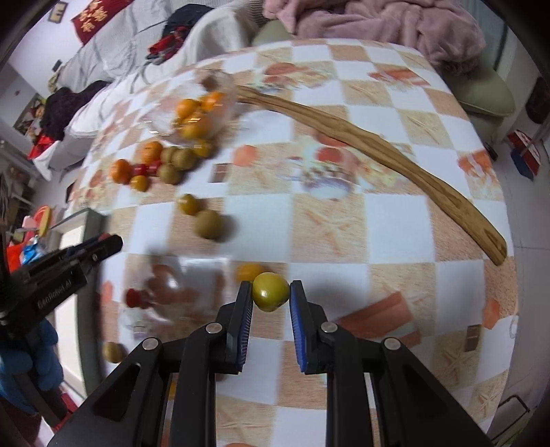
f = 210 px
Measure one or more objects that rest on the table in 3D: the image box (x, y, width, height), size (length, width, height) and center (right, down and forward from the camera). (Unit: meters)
1. brown kiwi fruit: [194, 210, 29, 30], [0.025, 0.023, 0.022], [-0.058, 0.003, 0.186] m

